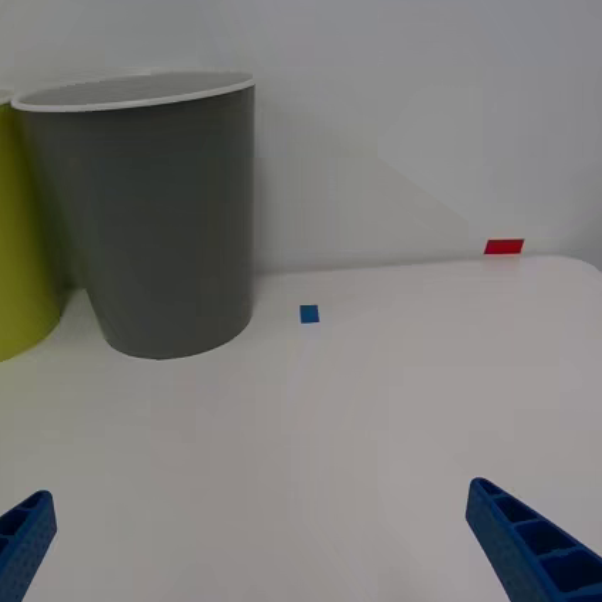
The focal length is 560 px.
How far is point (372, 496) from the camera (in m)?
0.37
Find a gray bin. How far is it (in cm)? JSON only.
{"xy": [159, 227], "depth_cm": 45.1}
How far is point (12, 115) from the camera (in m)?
0.47
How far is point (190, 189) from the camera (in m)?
0.44
